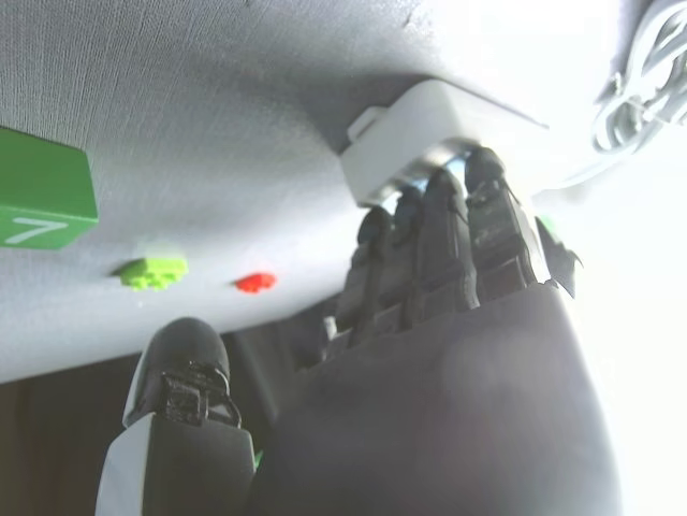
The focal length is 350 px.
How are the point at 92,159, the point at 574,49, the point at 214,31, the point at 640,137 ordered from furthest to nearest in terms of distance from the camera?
1. the point at 640,137
2. the point at 574,49
3. the point at 92,159
4. the point at 214,31

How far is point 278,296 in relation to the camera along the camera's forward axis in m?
0.579

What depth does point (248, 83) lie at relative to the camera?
124mm

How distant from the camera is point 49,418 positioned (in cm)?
54.5

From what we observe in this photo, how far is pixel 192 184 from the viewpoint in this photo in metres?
0.173

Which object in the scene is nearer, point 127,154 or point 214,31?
point 214,31

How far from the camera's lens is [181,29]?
9.6cm

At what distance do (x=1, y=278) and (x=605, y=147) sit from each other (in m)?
0.428

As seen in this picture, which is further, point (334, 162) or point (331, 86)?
point (334, 162)

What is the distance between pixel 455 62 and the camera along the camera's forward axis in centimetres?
15.4

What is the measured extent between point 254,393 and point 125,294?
1.961 ft

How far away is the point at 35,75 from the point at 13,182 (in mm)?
31

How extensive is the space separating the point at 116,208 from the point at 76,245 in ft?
0.155

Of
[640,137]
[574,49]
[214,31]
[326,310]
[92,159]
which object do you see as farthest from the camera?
[326,310]

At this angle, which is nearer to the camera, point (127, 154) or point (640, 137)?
point (127, 154)

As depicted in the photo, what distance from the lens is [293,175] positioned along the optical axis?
0.658 ft

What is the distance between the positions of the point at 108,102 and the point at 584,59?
22.2cm

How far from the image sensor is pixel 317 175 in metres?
0.211

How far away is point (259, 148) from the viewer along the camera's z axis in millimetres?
164

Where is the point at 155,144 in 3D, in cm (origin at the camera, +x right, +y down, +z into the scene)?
(-8.2, -4.9, 13.7)

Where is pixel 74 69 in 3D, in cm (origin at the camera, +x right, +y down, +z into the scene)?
(-8.1, -5.5, 9.5)

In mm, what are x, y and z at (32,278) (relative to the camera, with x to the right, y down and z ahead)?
(-203, 7, 210)

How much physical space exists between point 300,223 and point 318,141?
11.3 centimetres
